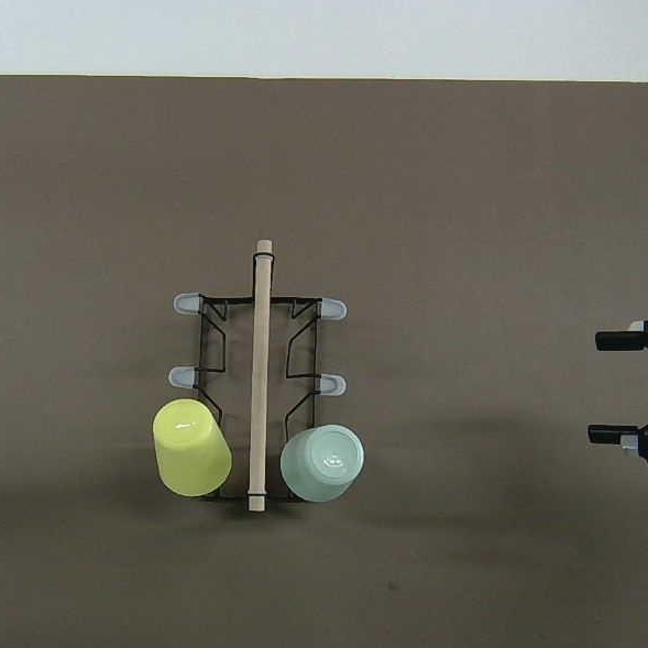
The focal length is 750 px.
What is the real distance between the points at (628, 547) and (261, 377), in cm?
47.7
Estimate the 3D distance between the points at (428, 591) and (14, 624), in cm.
45.9
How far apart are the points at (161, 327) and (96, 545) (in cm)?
25.7
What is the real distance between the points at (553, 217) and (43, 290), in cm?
60.3
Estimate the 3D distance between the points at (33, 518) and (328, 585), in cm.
33.7
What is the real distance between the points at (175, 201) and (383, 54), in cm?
31.0
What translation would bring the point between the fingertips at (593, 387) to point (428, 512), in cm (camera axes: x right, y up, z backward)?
-9.6, -13.7, -19.6
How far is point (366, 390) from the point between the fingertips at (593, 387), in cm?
26.5
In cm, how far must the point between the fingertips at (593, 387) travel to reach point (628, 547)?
28.7
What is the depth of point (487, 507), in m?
0.84
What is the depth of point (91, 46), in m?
0.91
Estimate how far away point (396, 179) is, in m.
0.88
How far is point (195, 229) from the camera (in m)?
0.88
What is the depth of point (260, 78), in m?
0.90
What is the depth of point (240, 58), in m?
0.91
